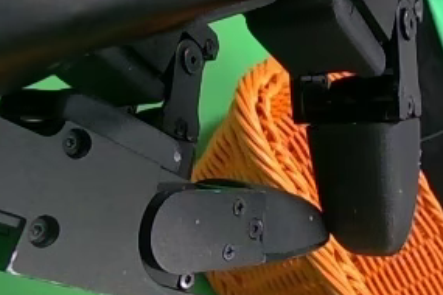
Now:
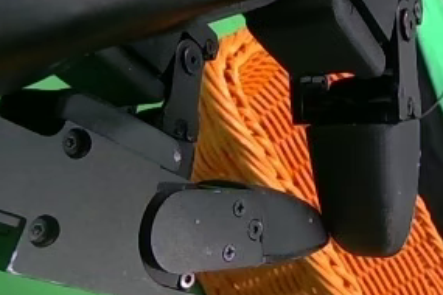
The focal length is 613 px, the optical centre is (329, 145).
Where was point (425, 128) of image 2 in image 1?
out of view
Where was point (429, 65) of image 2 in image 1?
out of view
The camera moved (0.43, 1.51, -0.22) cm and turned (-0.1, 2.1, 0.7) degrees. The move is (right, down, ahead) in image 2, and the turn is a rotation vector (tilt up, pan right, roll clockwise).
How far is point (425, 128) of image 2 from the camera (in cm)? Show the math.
Match in image 1: out of view, so can't triangulate
Depth by eye ≈ 89.7 cm
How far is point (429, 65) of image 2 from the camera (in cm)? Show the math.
Match in image 1: out of view, so can't triangulate
Depth by eye ≈ 88.6 cm
